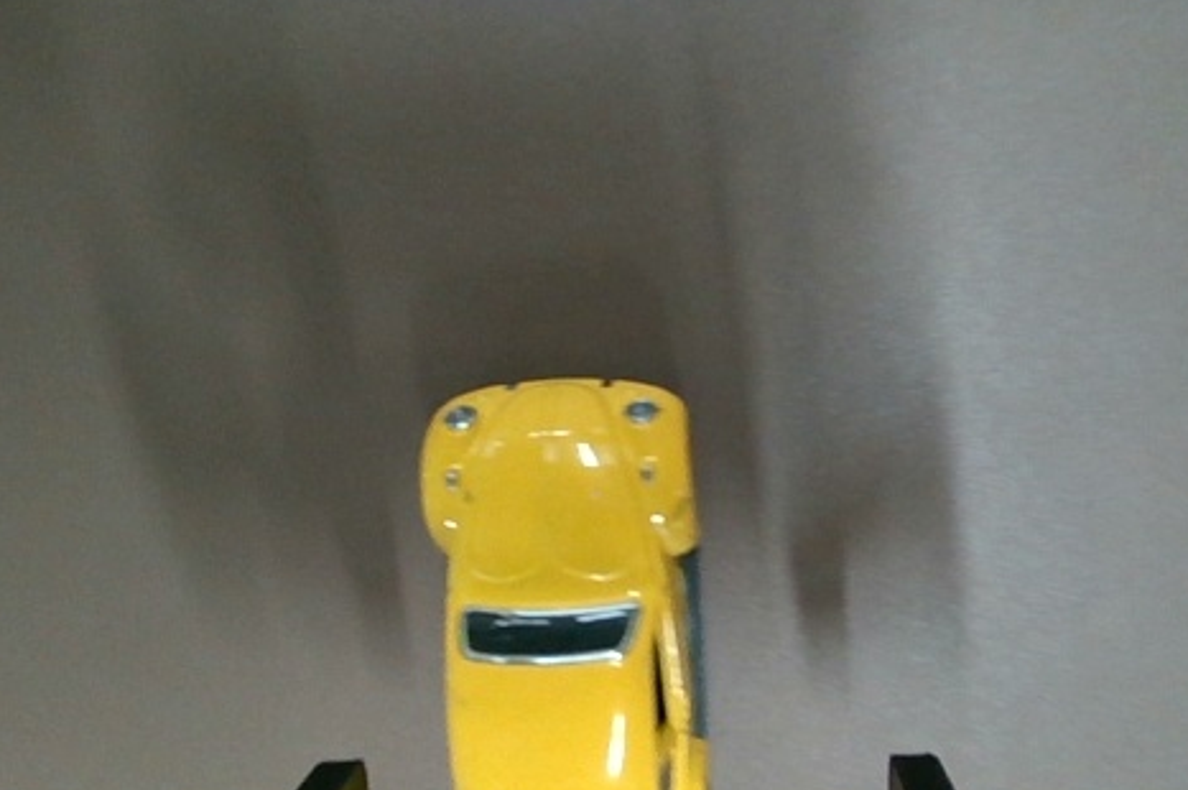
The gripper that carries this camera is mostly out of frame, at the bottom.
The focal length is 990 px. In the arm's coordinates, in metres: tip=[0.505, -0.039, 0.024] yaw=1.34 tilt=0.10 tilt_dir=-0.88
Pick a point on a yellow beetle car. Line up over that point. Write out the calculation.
Yellow beetle car: pixel (557, 498)
Spot straight below the gripper: (632, 778)
Error right in the image ≈ -0.008 m
Error up in the image ≈ 0.052 m
Image right, in the arm's axes = (cos(yaw), sin(yaw)) = (cos(1.34), sin(1.34)) = (0.229, 0.973)
Image up, in the arm's axes = (-sin(yaw), cos(yaw)) = (-0.973, 0.229)
Move = error right · image right + error up · image up = -0.008 · (0.229, 0.973) + 0.052 · (-0.973, 0.229) = (-0.052, 0.004) m
Goal = tip + move = (0.505, -0.039) + (-0.052, 0.004) = (0.453, -0.035) m
Length of the move = √((-0.052)² + 0.004²) = 0.052 m
Lined up already (within 0.02 m)? 0.052 ≥ 0.02, so no
